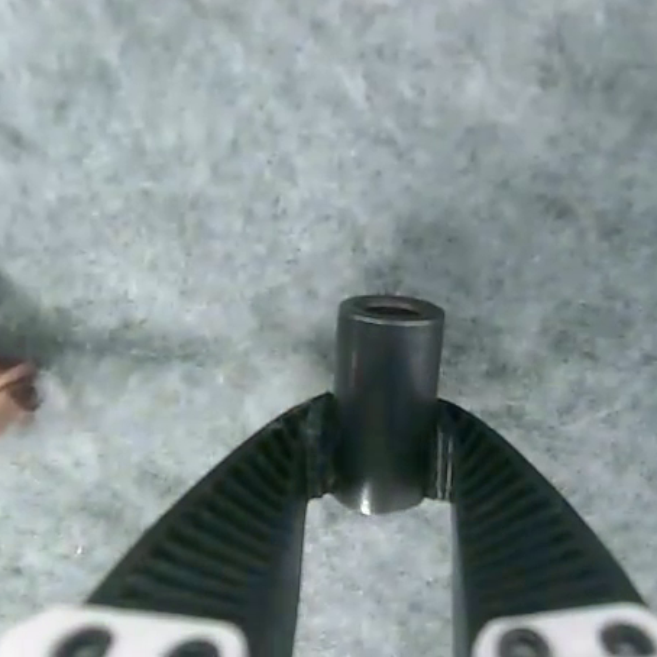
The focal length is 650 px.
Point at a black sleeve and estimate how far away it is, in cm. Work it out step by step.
Pixel: (388, 348)
Edge pixels: (381, 513), (389, 295)
Apparent size = √((389 − 381)² + (513 − 295)²) = 218 px
Physical size ≈ 3.9 cm
Distance from the camera = focal length × physical size / apparent size = 650 × 3.9 / 218 = 11.6 cm
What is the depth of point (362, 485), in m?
0.115
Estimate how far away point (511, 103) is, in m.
0.118
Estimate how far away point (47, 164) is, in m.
0.122
